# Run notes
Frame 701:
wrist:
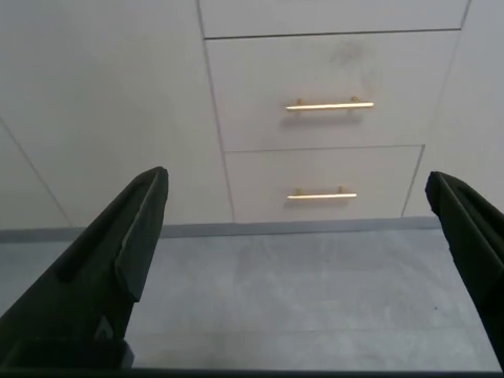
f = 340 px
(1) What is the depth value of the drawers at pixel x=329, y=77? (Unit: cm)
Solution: around 56.2 centimetres
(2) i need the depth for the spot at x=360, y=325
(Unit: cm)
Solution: around 70.4 centimetres
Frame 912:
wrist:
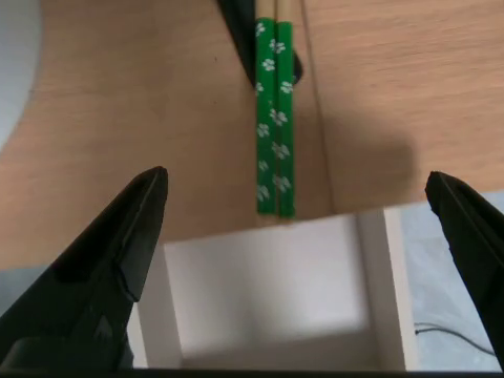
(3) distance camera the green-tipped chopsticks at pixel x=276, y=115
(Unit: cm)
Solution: around 15.3 centimetres
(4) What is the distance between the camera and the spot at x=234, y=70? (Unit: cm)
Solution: around 16.0 centimetres
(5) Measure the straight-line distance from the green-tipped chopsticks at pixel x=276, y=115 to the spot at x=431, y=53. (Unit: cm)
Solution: around 7.7 centimetres
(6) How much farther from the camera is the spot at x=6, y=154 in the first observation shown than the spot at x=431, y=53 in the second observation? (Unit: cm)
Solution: 55.9 centimetres
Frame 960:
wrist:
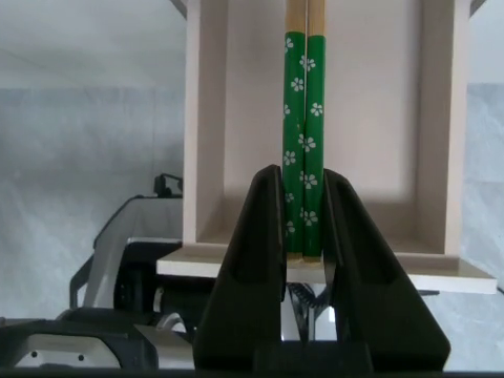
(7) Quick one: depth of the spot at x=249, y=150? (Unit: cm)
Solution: around 60.3 centimetres
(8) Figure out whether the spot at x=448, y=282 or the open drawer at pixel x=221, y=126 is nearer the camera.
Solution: the spot at x=448, y=282
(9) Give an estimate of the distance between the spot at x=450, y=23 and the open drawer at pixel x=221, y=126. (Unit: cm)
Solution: around 36.5 centimetres
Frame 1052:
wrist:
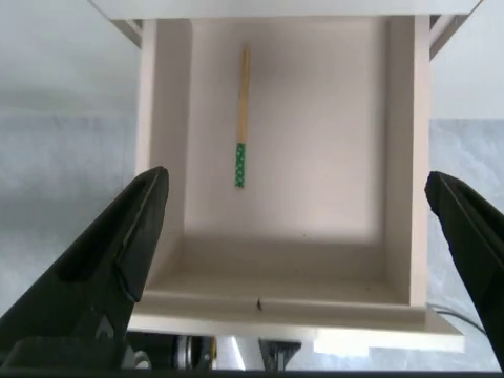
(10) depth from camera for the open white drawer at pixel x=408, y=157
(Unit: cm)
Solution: around 41.3 centimetres
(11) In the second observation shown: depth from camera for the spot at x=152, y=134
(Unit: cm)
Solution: around 16.1 centimetres
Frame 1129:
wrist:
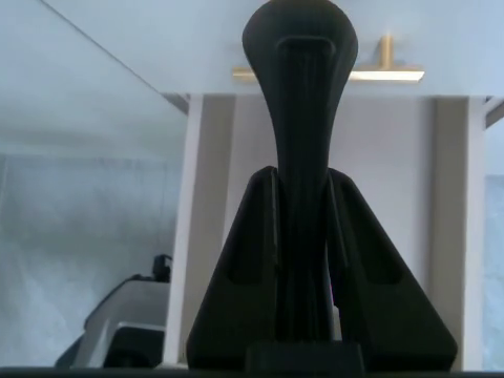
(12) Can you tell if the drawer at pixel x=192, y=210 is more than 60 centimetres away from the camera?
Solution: nope
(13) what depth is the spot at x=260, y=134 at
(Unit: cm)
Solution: around 57.7 centimetres
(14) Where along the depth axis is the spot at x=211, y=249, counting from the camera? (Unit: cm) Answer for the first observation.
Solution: around 87.5 centimetres
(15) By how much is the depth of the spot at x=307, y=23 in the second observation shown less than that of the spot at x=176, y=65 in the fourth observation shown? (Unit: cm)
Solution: 36.1 centimetres
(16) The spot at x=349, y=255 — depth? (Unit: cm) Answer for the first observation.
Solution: around 81.5 centimetres
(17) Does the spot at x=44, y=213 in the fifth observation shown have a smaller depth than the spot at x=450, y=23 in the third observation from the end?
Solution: nope
